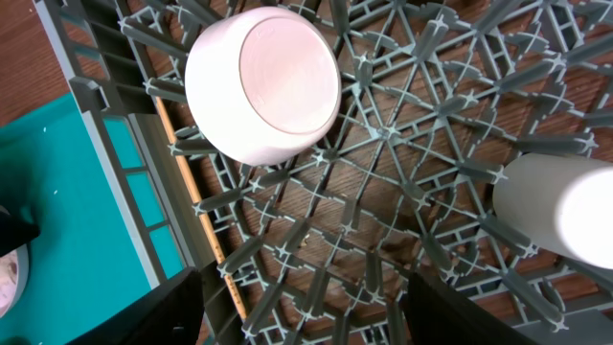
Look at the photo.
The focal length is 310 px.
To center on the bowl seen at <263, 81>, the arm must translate left.
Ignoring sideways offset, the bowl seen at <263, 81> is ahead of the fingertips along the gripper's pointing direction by 0.134 meters.
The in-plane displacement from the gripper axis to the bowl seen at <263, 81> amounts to 0.026 meters to the left and 0.040 meters up.
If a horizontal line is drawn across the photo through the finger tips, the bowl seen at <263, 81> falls above it.
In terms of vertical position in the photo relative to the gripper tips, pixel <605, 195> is further up.
